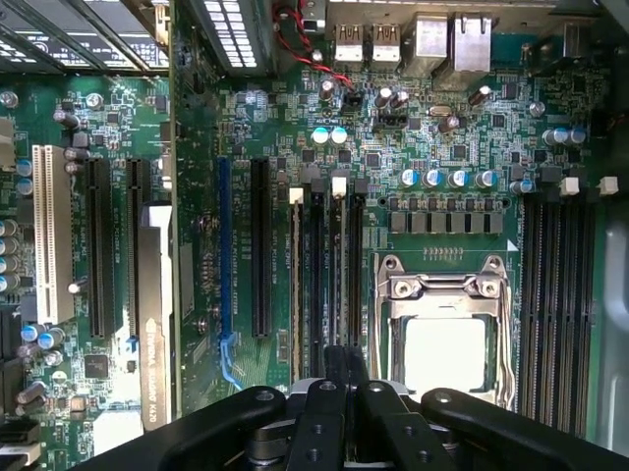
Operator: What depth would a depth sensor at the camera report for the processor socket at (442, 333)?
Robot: Somewhere near 20.0 cm.
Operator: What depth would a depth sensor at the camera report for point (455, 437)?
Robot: Somewhere near 9.6 cm.
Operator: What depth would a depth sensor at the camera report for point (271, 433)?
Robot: Somewhere near 9.6 cm.
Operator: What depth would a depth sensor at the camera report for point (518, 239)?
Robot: Somewhere near 20.7 cm.
